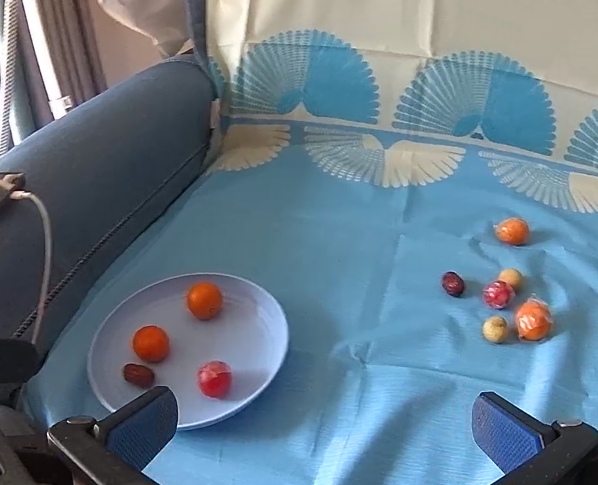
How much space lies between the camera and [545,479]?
0.06m

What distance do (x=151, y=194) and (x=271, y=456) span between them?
1.420 feet

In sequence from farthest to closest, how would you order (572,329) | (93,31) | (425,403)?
1. (93,31)
2. (572,329)
3. (425,403)

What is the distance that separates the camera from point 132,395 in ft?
1.29

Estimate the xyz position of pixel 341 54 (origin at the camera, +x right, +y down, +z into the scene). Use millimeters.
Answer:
(68, -320, 725)

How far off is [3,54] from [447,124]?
3.045 ft

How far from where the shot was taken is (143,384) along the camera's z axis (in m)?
0.40

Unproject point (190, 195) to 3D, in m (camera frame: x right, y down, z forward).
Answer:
(-0.171, -0.076, 0.708)

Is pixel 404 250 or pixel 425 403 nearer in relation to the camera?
pixel 425 403

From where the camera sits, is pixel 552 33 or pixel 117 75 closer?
pixel 552 33

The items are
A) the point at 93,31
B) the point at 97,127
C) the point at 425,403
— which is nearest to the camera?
the point at 425,403

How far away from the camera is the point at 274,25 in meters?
0.73

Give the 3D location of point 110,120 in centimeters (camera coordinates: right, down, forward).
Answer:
(-27.1, -17.9, 60.3)

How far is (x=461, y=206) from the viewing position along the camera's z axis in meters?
0.61

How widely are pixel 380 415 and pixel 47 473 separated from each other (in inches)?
12.85

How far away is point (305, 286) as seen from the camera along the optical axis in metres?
0.51

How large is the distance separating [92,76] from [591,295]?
1219 millimetres

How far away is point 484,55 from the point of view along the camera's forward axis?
0.66 metres

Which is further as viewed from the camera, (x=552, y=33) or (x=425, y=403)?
(x=552, y=33)

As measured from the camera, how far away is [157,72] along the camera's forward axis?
75.9 centimetres

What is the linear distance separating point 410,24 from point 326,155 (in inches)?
10.46

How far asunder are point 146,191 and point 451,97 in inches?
19.77

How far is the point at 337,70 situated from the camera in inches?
29.08
